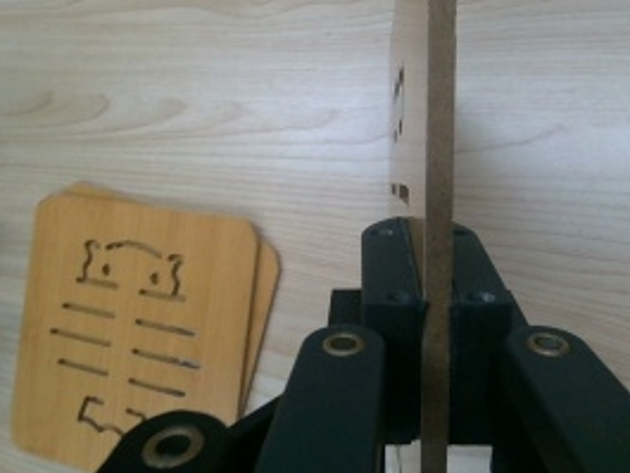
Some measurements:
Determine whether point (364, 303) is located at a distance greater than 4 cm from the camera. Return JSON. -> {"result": true}
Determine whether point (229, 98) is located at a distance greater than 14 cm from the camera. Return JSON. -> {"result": true}
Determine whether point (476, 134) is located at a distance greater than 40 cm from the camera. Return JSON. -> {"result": false}
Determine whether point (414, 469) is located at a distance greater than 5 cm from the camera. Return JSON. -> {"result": true}
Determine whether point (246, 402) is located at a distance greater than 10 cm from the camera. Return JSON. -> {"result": true}
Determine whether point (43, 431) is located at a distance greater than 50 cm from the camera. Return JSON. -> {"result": false}
